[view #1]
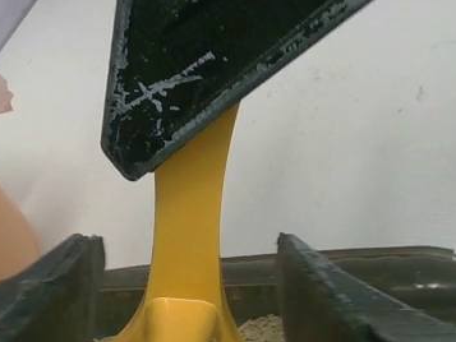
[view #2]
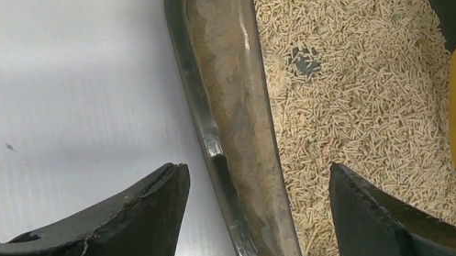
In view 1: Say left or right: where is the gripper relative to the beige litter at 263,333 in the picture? left
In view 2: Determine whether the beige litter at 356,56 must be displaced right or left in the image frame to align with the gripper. left
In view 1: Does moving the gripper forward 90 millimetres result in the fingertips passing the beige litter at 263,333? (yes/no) yes
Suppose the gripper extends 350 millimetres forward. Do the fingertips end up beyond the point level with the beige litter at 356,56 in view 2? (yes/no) yes
